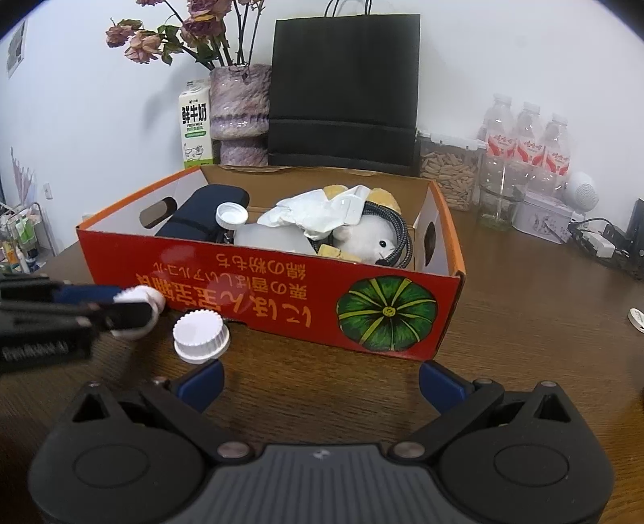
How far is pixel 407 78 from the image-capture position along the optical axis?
353mm

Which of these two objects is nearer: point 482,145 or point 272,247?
point 272,247

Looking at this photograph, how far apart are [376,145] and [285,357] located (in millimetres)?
384

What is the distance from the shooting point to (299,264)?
0.546ft

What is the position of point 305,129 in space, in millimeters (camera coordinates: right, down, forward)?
(-30, -274, 457)

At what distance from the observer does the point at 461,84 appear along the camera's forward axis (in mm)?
415

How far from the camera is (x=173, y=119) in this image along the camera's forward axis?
0.62 metres

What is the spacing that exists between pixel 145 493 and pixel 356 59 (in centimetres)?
52.4

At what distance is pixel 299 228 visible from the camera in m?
0.25

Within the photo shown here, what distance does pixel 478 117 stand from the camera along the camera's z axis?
0.44m

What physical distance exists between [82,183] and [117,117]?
0.39 meters

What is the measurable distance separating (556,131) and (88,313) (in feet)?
2.24

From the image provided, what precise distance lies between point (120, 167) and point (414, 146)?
0.89m

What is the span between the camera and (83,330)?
104mm

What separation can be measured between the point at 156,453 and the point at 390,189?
1.161ft

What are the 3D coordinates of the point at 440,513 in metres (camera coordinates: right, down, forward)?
(0.020, 0.037, 0.037)

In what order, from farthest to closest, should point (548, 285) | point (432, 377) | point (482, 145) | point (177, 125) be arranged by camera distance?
point (177, 125) > point (482, 145) > point (548, 285) > point (432, 377)

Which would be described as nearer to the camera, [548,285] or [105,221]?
[105,221]

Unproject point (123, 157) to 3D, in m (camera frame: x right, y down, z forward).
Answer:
(-0.638, -0.425, 0.730)

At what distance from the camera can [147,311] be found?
17.0 cm

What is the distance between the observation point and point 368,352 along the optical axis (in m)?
0.20

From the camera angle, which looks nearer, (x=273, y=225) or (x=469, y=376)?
(x=469, y=376)

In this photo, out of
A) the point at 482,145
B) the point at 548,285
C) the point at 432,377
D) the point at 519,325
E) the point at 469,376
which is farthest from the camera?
the point at 482,145
